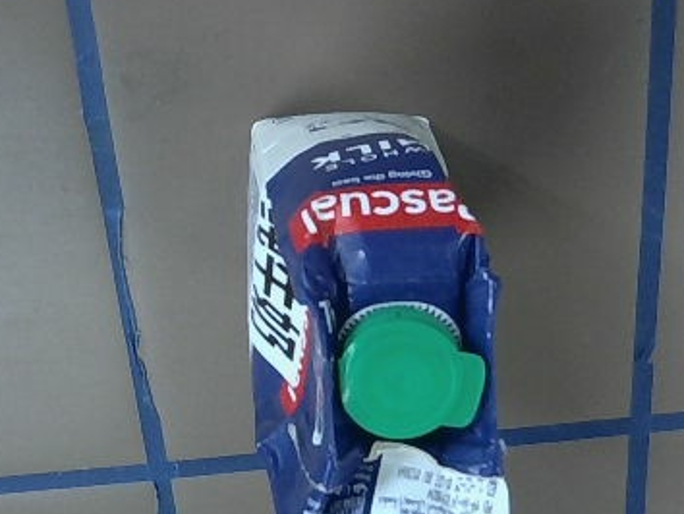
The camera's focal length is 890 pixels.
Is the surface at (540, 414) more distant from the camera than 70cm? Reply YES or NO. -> NO.
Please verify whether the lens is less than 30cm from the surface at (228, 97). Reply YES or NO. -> NO.
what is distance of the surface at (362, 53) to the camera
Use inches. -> Roughly 14.8in.
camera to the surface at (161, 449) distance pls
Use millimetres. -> Roughly 437mm.
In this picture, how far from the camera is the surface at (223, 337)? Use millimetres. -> Roughly 418mm.
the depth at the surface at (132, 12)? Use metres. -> Roughly 0.364m.
